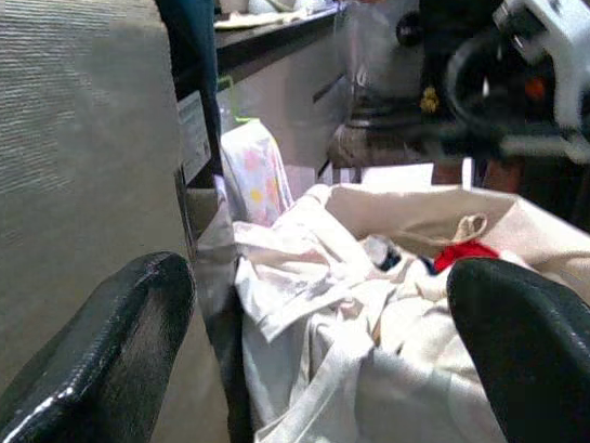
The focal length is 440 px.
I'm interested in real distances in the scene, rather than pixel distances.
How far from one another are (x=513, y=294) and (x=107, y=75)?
20.0 cm

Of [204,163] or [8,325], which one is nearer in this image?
[8,325]

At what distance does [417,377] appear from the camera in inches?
13.75

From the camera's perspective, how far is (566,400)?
64 millimetres

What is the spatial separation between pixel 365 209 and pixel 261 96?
431 millimetres

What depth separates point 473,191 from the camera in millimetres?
629

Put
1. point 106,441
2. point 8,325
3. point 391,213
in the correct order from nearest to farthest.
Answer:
1. point 106,441
2. point 8,325
3. point 391,213

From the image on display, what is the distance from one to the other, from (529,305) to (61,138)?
0.593ft

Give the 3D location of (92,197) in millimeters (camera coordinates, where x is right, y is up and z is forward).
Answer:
(-93, 11, 198)

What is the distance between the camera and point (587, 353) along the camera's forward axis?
6.2 cm

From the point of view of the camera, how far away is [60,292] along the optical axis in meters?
0.180

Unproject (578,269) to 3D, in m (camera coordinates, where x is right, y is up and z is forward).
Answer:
(0.326, -0.055, 0.499)

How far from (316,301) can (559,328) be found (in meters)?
0.331

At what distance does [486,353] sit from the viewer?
88 mm

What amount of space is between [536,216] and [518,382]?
56.8 cm

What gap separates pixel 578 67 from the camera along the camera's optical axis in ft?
0.780

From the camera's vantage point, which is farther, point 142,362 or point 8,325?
point 8,325

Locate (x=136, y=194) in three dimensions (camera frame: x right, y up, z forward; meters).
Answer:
(-0.085, 0.014, 0.231)

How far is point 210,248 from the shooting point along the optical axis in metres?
0.363

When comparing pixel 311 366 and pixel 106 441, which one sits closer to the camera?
pixel 106 441

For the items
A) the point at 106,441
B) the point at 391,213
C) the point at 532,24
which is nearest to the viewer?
the point at 106,441

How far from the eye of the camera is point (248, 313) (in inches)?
15.11

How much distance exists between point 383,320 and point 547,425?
1.078 feet
